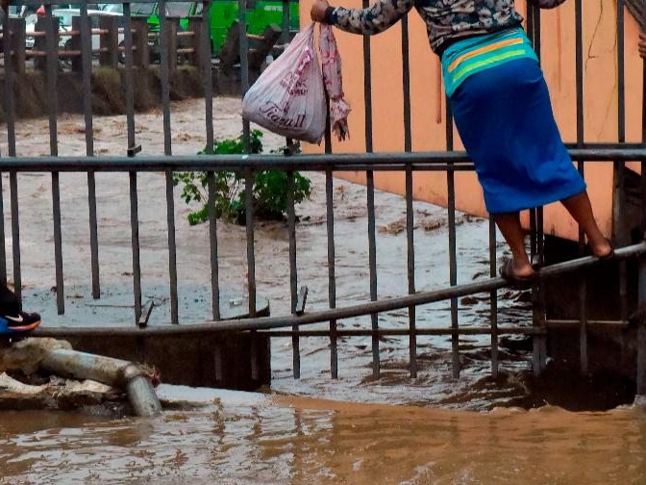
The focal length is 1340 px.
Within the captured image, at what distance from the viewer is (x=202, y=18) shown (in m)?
5.76

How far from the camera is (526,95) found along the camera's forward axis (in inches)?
205

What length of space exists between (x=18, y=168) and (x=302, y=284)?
13.3 feet

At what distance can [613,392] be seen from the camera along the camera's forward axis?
7.47 meters

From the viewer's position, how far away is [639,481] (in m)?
4.70

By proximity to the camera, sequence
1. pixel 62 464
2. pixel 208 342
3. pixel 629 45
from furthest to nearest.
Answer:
1. pixel 629 45
2. pixel 208 342
3. pixel 62 464

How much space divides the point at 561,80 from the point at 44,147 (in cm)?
848

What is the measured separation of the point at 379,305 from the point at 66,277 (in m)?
4.66

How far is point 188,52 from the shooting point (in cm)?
2467

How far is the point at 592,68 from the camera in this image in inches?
356

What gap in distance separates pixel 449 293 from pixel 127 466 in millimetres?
1577

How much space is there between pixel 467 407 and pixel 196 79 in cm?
1904

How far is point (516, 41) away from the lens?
17.0ft

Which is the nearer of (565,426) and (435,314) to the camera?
(565,426)

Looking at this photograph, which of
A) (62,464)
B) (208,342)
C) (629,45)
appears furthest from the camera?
(629,45)

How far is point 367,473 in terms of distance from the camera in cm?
479

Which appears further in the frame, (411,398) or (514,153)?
(411,398)

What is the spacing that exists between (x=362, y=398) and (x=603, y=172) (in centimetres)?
291

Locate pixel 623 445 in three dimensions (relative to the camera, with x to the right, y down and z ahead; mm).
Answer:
(1156, 779, 5179)

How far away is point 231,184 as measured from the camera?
13.1 m

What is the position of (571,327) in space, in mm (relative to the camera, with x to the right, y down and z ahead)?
(1075, 368, 5816)

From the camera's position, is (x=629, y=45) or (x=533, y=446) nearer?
(x=533, y=446)

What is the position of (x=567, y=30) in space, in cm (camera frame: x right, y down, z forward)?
(178, -154, 975)
